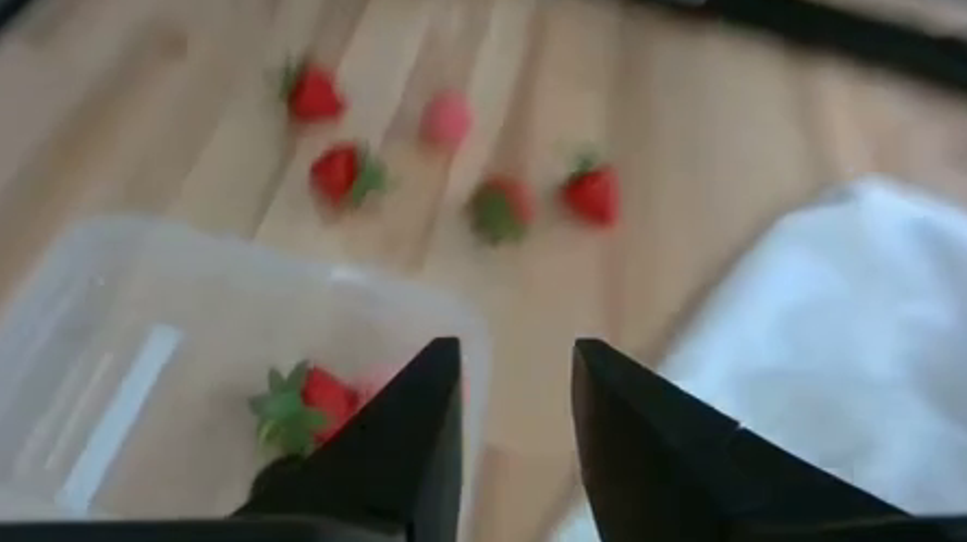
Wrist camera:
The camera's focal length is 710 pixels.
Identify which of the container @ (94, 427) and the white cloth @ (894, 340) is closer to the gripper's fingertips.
container
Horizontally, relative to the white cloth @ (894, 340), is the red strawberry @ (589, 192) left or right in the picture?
left
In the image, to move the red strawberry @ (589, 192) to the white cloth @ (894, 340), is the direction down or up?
down
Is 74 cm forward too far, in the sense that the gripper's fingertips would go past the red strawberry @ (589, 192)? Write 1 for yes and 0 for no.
1
